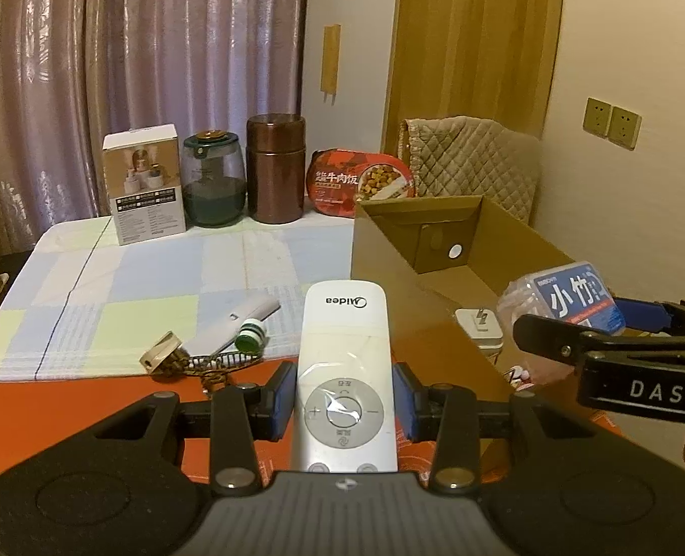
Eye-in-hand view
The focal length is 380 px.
Operator: In three-dimensional space, how far apart are pixel x=269, y=242 and pixel x=413, y=50? Answer in millimetres. Digits only.
Robot: 507
Operator: In three-dimensional space, how far apart are pixel x=364, y=304 and pixel x=602, y=105? Answer in millimetres. Digits only.
Robot: 932
Operator: In three-dimensional space, how far apart are pixel x=576, y=223 and pixel x=50, y=216? Answer in millimetres. Digits only.
Robot: 1981
Operator: Find the depth of pixel x=50, y=216. Answer in millimetres. Digits only.
Robot: 1296
Operator: How far into the scene is pixel x=576, y=223, counting from the camera? Answer in millimetres. Digits only.
Robot: 871
Operator: Along the viewing direction, how far away is pixel x=602, y=105? Answer in millimetres. Digits only.
Robot: 700
